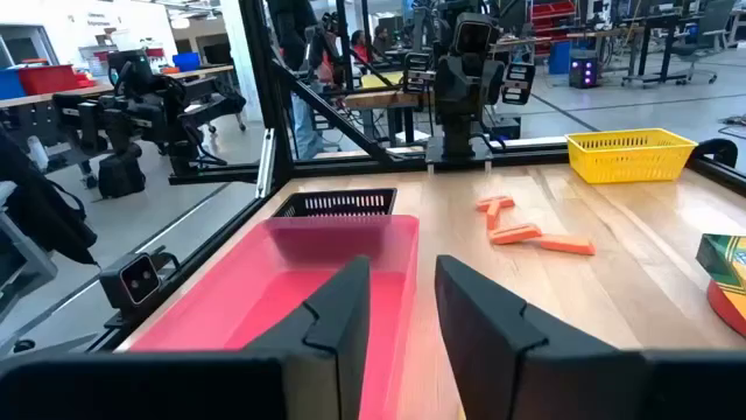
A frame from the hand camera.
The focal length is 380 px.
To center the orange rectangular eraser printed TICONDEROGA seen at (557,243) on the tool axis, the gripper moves 202 millimeters to the right and 134 millimeters down.
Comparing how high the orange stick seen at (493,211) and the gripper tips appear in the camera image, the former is higher.
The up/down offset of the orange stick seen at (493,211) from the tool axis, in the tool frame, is 131 millimeters down.
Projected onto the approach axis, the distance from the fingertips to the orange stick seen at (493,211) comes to 386 millimeters.
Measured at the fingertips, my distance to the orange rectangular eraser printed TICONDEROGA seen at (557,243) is 381 millimeters.
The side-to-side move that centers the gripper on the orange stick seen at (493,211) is 155 millimeters to the right.
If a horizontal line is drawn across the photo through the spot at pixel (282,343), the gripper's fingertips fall above it.
